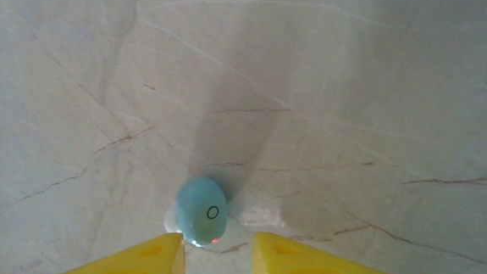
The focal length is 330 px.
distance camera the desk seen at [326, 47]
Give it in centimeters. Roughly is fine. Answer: 8
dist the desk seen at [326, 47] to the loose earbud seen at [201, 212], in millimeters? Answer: 57
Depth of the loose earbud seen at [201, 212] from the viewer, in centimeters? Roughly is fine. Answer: 10
